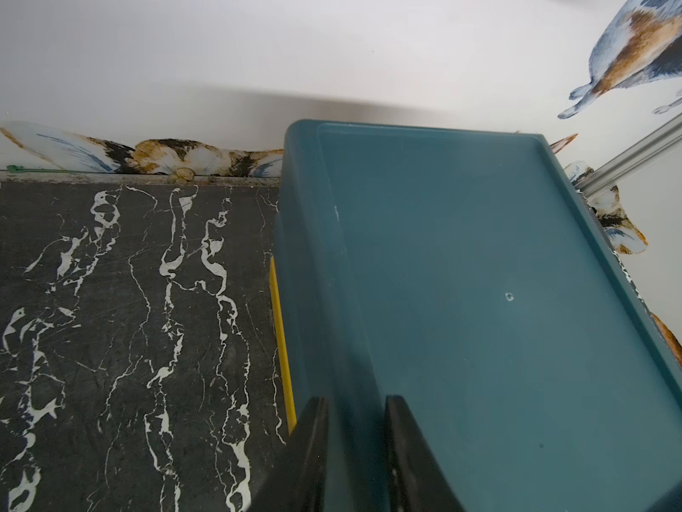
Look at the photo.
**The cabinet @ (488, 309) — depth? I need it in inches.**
around 5.1 inches

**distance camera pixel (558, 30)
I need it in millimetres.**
around 282 millimetres

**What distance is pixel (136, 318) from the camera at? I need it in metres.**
around 0.286 metres

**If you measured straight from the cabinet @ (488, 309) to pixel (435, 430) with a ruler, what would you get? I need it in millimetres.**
around 56 millimetres

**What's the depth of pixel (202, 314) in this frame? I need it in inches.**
around 11.9 inches

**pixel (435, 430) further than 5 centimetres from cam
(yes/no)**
yes

